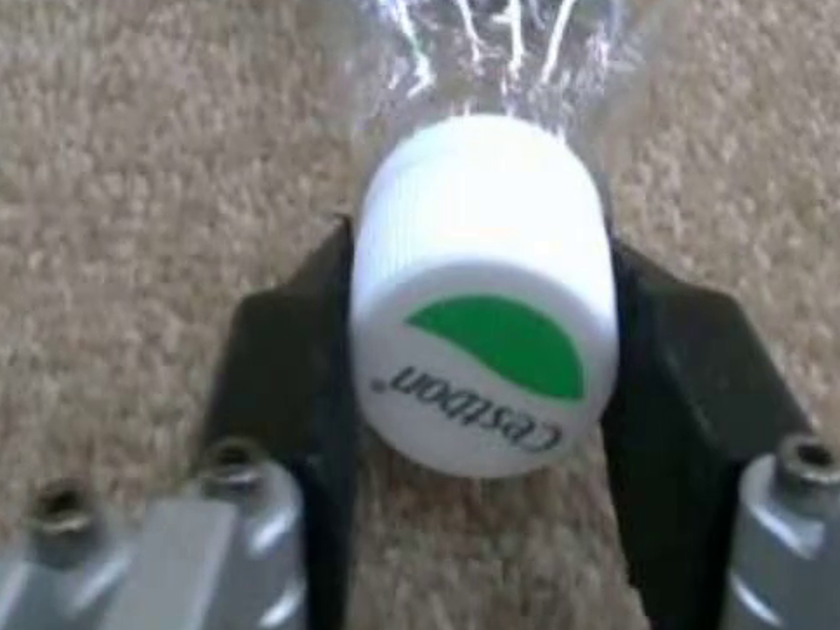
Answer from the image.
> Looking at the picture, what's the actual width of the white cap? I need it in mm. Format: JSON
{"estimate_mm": 32}
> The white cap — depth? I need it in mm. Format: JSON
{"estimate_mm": 99}
